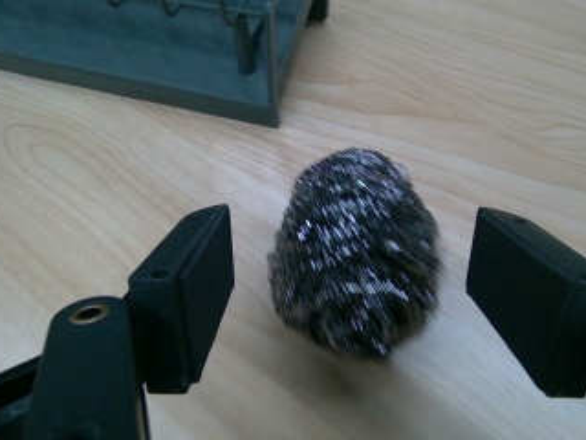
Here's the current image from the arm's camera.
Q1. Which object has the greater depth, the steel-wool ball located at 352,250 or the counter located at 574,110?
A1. counter

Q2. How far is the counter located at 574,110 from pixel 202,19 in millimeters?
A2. 193

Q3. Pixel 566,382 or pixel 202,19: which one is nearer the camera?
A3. pixel 566,382

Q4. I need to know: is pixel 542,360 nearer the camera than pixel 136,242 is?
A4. yep

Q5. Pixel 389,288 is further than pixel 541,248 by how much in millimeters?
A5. 35

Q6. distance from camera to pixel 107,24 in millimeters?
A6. 210

